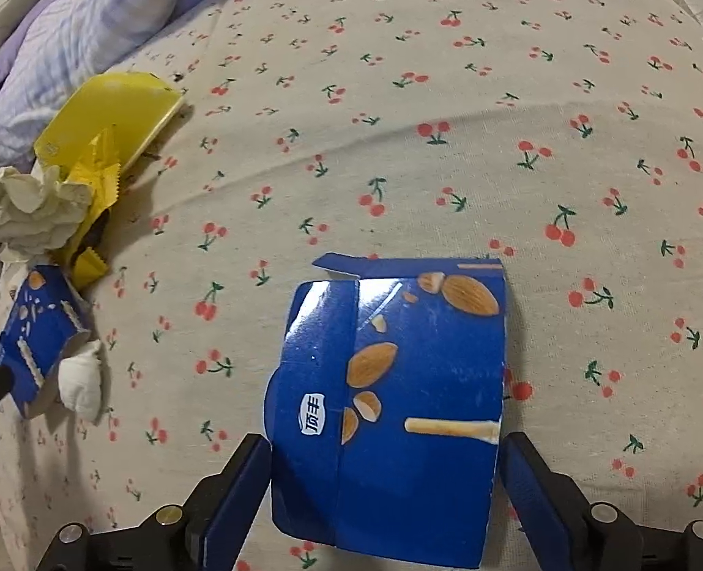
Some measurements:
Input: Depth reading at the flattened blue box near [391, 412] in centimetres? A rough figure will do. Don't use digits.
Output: Ten centimetres.
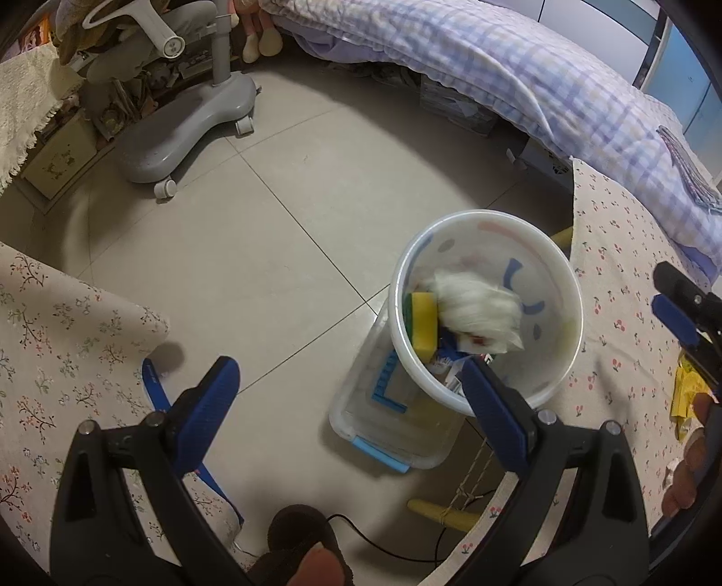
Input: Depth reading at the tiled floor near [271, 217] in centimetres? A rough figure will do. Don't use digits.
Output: Sixty-two centimetres.
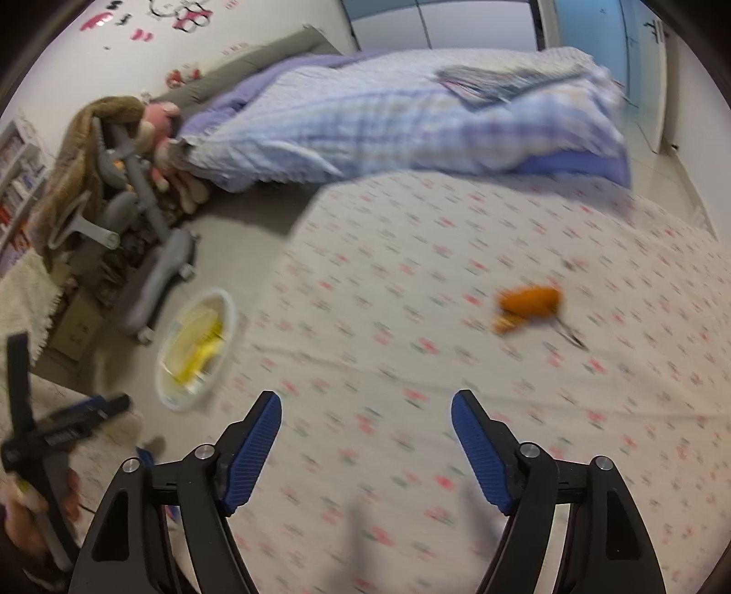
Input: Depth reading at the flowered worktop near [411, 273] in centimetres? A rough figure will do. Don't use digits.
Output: Twenty-eight centimetres.
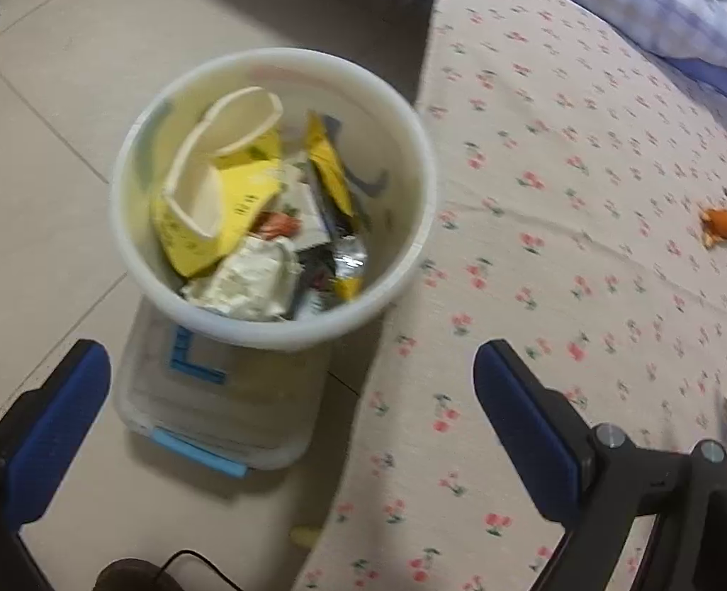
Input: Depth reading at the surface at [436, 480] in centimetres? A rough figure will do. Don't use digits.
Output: Twenty centimetres.
